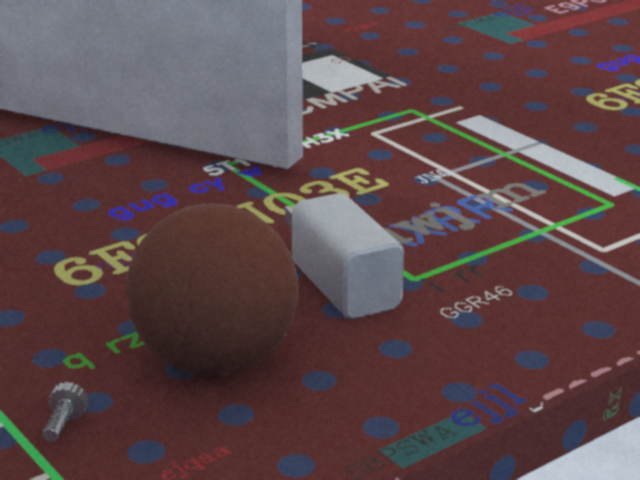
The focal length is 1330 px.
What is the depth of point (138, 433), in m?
0.42
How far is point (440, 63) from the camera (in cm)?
71.3
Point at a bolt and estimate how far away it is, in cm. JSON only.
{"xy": [64, 408], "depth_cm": 41.5}
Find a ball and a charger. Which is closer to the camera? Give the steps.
Ball: pixel (212, 289), depth: about 41.2 cm
Charger: pixel (346, 255), depth: about 46.6 cm
Depths: 41.2 < 46.6
Closer to the camera: ball
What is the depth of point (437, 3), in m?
0.81
